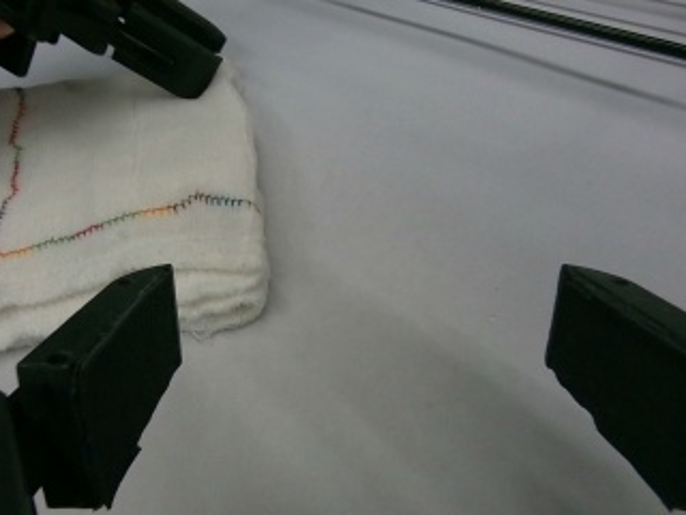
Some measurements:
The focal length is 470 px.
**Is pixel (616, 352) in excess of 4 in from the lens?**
No.

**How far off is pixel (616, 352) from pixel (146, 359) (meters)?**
0.079 m.

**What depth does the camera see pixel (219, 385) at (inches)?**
5.6 in.

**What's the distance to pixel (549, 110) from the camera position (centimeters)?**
18.1 cm.

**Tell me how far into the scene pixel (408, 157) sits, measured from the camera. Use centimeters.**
18.0 cm.

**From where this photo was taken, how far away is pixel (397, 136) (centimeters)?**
18.7 cm.

